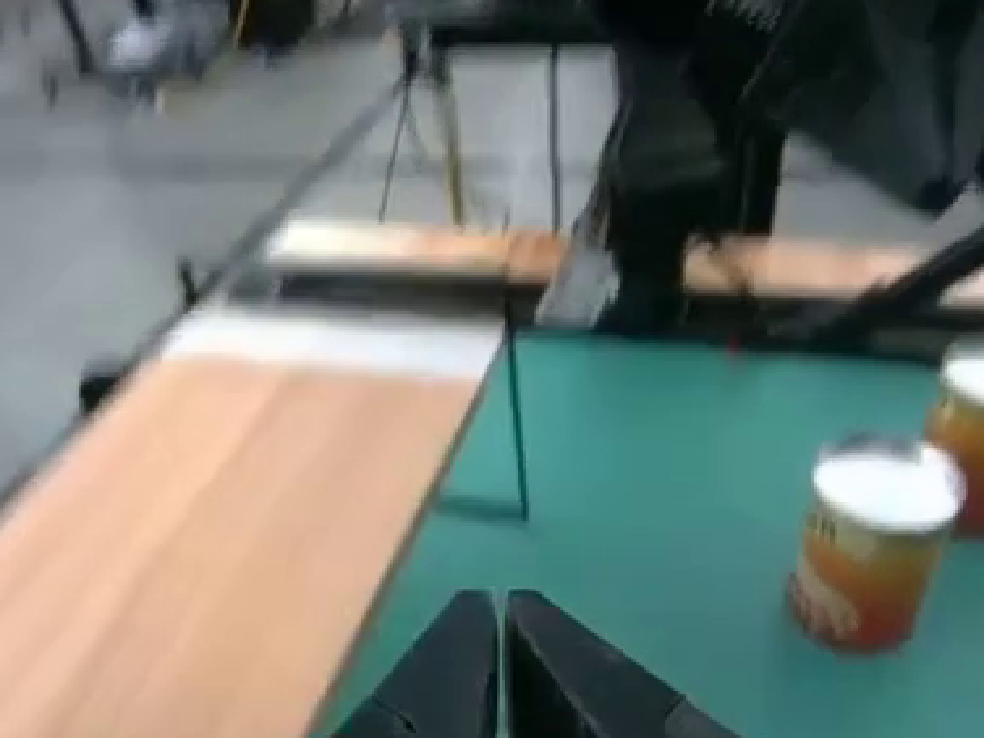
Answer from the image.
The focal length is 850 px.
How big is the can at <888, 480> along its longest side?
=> around 112 mm
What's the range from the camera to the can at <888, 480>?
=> around 406 mm
